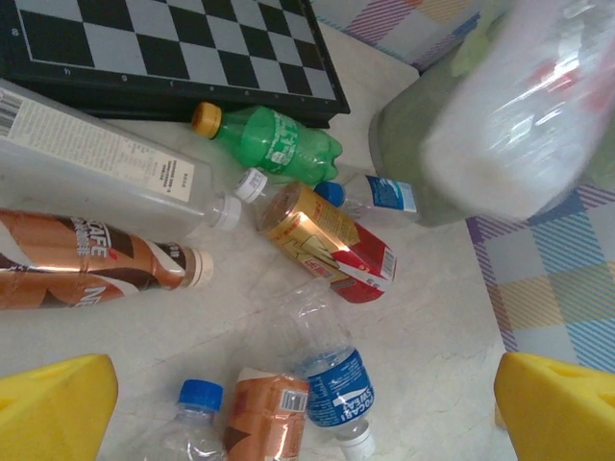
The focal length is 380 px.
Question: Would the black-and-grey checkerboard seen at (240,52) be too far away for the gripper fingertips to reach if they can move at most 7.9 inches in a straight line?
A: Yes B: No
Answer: A: Yes

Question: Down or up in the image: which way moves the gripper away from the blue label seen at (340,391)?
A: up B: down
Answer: A: up

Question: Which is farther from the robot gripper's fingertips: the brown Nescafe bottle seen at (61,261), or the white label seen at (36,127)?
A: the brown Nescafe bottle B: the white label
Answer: B: the white label

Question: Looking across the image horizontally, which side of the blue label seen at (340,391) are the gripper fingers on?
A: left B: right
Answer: A: left

